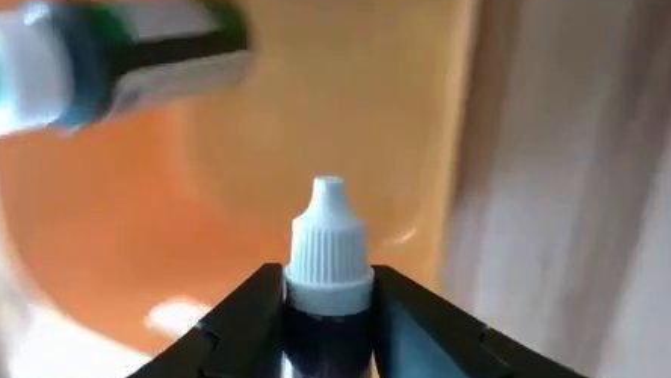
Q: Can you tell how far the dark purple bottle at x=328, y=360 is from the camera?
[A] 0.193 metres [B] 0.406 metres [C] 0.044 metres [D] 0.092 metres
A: [D] 0.092 metres
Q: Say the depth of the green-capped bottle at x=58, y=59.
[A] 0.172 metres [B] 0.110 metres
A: [B] 0.110 metres
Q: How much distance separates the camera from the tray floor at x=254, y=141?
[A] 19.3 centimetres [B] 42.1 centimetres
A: [A] 19.3 centimetres
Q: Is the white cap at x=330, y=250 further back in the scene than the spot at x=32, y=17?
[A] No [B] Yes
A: [A] No
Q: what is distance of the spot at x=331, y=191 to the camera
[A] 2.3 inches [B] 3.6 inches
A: [B] 3.6 inches
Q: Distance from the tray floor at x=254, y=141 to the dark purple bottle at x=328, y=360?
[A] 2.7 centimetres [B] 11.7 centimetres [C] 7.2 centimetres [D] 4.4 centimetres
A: [B] 11.7 centimetres
